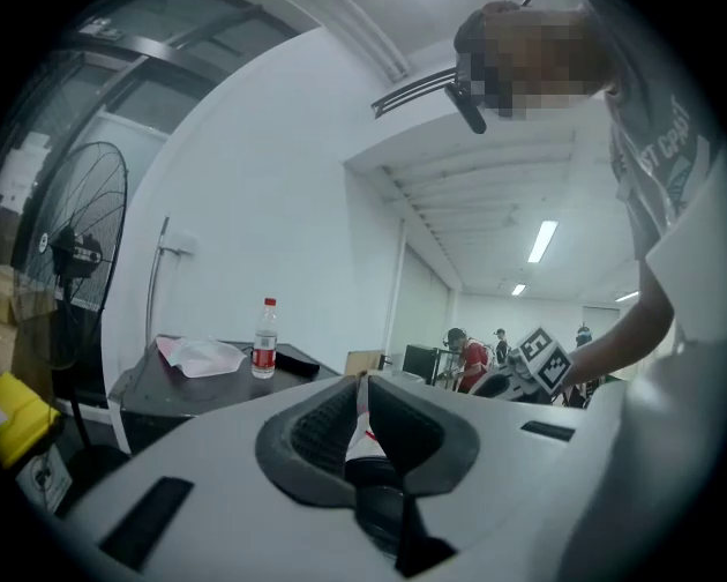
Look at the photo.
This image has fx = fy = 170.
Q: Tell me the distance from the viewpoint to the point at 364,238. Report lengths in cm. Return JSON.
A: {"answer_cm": 162.9}
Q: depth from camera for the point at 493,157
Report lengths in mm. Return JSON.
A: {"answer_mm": 1146}
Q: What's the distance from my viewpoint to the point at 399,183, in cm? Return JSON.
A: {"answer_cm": 183.7}
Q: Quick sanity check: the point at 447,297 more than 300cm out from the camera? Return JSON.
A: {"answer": true}
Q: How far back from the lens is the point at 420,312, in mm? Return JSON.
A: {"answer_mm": 3149}
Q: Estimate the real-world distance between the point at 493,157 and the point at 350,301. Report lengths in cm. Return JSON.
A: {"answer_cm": 190.6}
